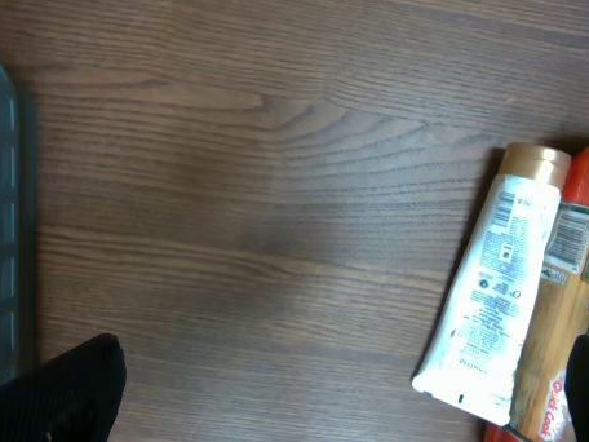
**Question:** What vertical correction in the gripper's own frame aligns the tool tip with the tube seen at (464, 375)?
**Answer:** down by 7.4 inches

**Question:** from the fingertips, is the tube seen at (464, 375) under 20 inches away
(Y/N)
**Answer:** Y

